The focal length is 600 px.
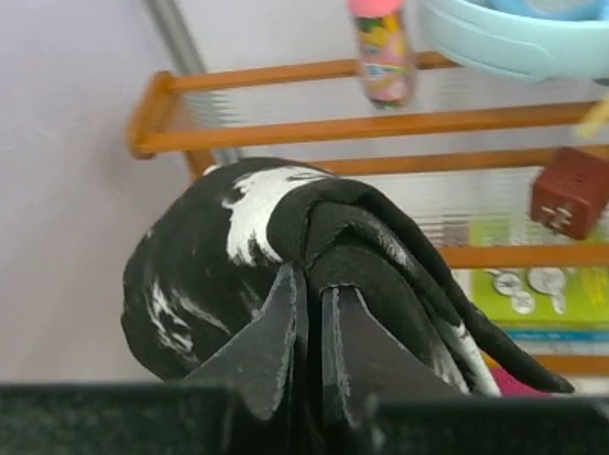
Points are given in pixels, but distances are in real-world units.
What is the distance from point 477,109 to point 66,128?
1.255ft

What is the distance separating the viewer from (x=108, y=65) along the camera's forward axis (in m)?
0.634

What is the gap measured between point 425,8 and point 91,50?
0.355m

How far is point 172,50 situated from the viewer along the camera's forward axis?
740 mm

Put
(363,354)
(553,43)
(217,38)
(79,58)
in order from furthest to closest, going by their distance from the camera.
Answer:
(217,38) → (79,58) → (553,43) → (363,354)

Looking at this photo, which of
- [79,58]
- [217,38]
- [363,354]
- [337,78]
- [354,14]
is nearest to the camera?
[363,354]

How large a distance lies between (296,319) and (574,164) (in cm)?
48.7

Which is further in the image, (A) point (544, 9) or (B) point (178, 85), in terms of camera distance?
(B) point (178, 85)

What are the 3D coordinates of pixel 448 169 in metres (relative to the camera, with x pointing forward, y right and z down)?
(0.627, 0.154, -0.062)

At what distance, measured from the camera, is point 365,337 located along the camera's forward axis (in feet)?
0.313

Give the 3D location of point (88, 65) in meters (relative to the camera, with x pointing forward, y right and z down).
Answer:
(0.605, -0.219, -0.165)

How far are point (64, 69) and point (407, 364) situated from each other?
571mm

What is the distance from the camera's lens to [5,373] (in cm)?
50.9

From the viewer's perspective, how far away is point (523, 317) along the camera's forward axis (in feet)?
1.969

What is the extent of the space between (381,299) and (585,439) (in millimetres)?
100

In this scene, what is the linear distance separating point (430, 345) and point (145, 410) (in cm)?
10.7

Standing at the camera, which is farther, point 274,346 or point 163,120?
point 163,120

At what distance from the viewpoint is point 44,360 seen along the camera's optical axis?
55.2cm

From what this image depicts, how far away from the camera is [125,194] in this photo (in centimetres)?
66.6

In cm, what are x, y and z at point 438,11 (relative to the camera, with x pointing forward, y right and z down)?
(42.1, 9.7, -15.7)

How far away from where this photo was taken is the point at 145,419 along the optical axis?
34 millimetres

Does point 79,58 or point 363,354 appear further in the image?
point 79,58

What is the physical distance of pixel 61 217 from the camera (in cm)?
57.2
